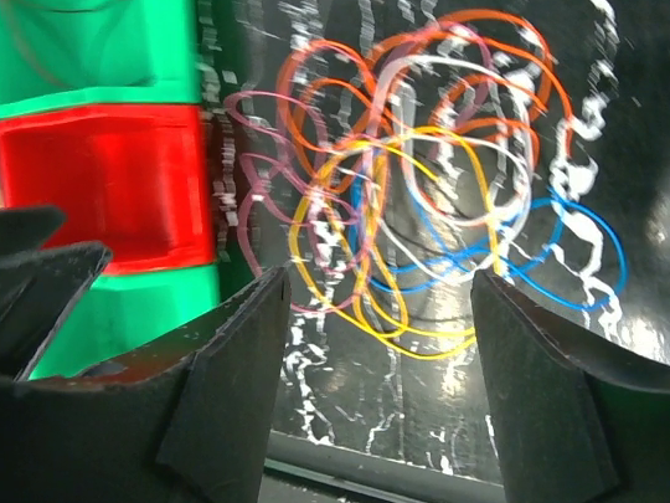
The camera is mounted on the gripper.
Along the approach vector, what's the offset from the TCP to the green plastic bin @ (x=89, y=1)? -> ~34.2 cm
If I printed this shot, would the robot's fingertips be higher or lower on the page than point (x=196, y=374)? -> higher
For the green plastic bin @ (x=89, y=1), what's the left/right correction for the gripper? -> left: 26.0 cm
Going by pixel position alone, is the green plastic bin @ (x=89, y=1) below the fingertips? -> no
